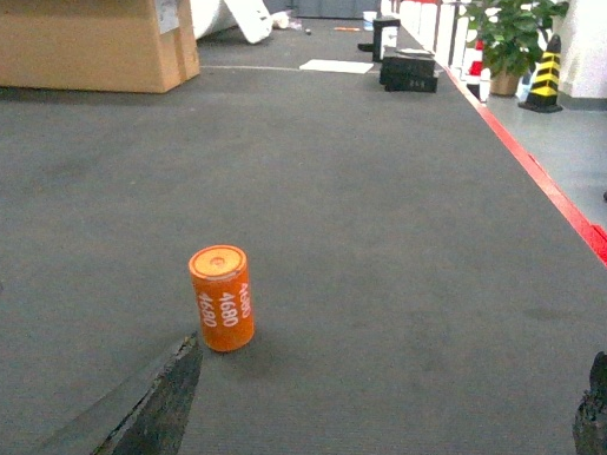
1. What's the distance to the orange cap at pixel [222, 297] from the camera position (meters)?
The depth is 0.375 m.
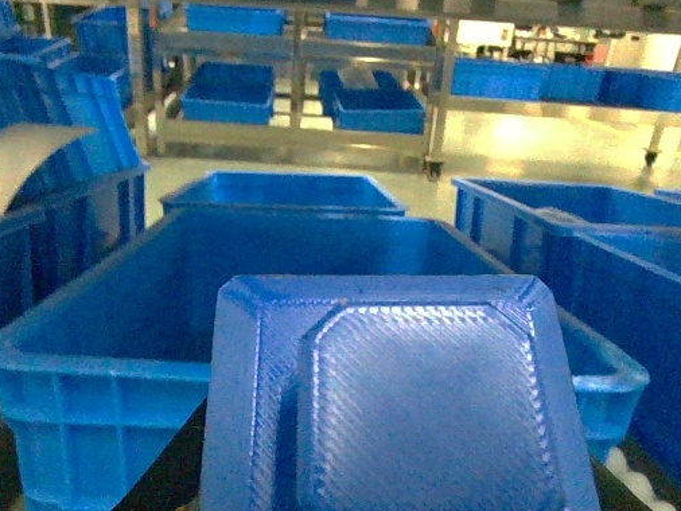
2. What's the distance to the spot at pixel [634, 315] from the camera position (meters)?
The depth is 0.510 m.
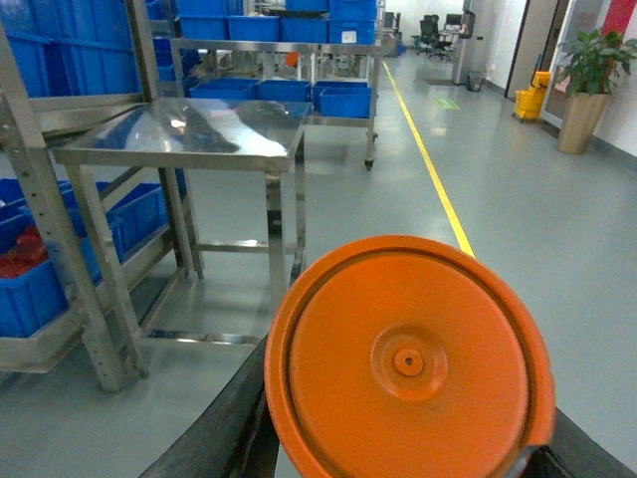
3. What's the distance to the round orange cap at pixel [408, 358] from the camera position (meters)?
The depth is 0.068 m.
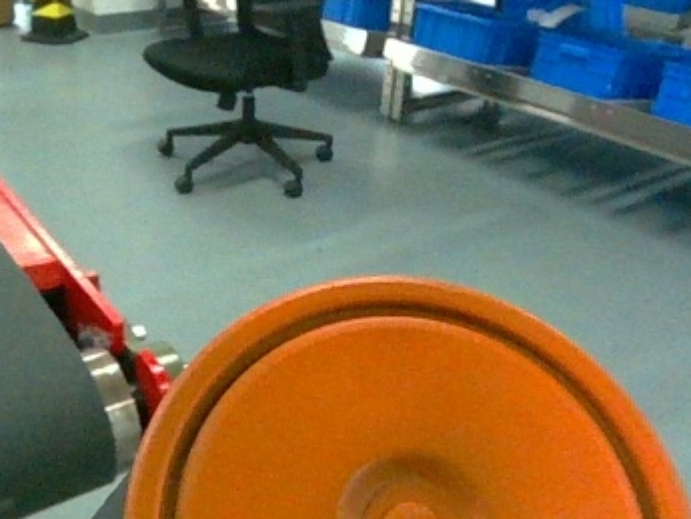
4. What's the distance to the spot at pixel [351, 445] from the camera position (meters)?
The depth is 0.067 m.
